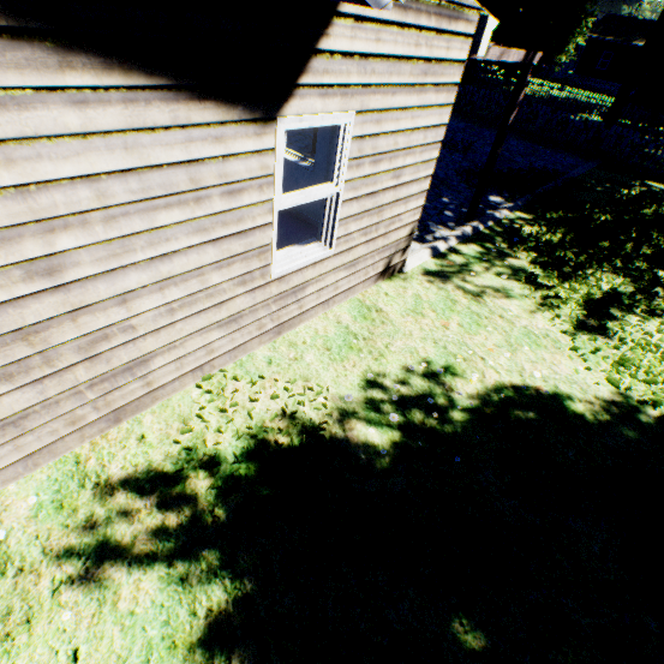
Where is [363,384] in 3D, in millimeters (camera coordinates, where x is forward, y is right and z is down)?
(4605, 380, 643)

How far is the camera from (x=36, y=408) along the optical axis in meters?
3.05

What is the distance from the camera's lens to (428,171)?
5.67 meters

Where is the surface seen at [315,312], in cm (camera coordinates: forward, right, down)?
(539, -23, -26)

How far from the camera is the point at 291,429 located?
3992mm

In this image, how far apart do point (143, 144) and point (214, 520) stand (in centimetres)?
291

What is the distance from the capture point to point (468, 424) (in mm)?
4349

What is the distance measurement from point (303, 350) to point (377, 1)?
3.42m

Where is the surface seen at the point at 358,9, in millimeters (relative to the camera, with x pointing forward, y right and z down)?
(3337, 229, -2737)

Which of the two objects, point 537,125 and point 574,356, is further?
point 537,125

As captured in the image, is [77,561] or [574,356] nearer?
[77,561]

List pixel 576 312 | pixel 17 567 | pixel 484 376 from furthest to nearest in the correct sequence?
1. pixel 576 312
2. pixel 484 376
3. pixel 17 567

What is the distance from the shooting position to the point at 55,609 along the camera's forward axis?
8.65ft

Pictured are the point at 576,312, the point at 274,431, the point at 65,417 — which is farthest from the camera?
the point at 576,312

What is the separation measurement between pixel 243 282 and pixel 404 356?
2.32 meters

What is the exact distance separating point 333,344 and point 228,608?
3074 millimetres

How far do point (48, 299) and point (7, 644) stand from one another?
225cm

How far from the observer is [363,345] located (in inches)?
203

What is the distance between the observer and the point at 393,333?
17.8 ft

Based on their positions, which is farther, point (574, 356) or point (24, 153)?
point (574, 356)

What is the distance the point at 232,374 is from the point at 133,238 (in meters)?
1.98

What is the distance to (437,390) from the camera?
469cm

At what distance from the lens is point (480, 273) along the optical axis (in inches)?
282
